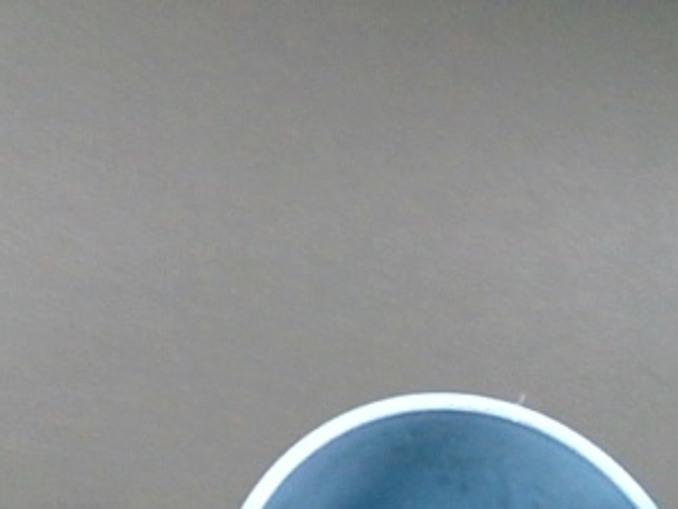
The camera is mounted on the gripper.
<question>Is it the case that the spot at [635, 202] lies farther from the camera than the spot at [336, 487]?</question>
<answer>yep</answer>
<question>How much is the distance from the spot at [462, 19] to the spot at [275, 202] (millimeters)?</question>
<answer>The straight-line distance between the spot at [462, 19] and the spot at [275, 202] is 93 mm.</answer>
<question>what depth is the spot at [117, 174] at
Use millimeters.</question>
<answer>The estimated depth of the spot at [117, 174] from the camera is 274 mm.</answer>
